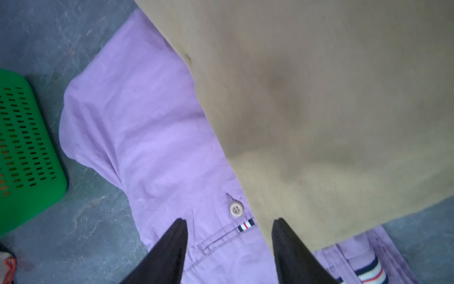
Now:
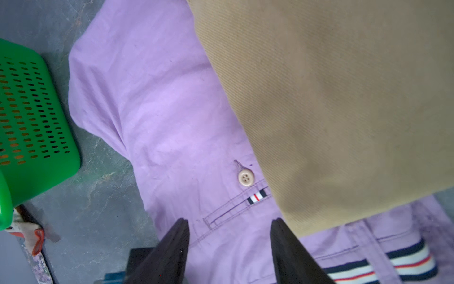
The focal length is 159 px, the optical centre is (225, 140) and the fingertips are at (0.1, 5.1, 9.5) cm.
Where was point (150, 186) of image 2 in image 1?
[147, 217]
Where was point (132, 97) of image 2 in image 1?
[130, 135]
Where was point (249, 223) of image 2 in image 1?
[239, 248]
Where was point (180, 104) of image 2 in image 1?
[177, 145]
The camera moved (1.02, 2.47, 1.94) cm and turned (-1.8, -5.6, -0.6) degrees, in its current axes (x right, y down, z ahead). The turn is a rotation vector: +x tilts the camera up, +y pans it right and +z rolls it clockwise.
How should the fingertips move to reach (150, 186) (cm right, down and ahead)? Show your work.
In image 1: (147, 217)
Lens distortion: small, but non-square pixels can throw off triangulation
Depth ≈ 18.9 cm
Right of the camera ≈ -9.0 cm
Down from the camera ≈ 5.2 cm
From the fingertips = (right, down, depth) - fingertips = (-9.0, 5.2, 18.9) - (0.1, 5.1, 9.5) = (-9.1, 0.1, 9.4) cm
Is that point where the fingertips would close? no
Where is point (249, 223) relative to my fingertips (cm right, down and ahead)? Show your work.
In image 1: (239, 248)
Lens distortion: small, but non-square pixels can throw off triangulation
Depth ≈ 15.6 cm
Right of the camera ≈ 2.3 cm
Down from the camera ≈ 7.7 cm
From the fingertips = (right, down, depth) - fingertips = (2.3, 7.7, 15.6) - (0.1, 5.1, 9.5) = (2.2, 2.6, 6.1) cm
Is that point where the fingertips would close? no
